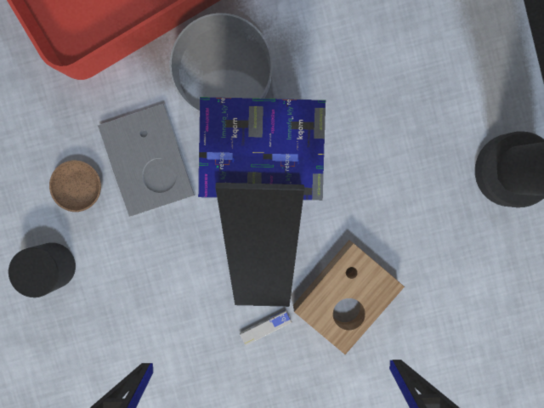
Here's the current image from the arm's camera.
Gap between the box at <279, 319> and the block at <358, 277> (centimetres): 1.0 cm
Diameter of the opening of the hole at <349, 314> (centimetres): 3.8 cm
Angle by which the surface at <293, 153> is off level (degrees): 0°
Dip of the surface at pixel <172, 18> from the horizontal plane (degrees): 90°
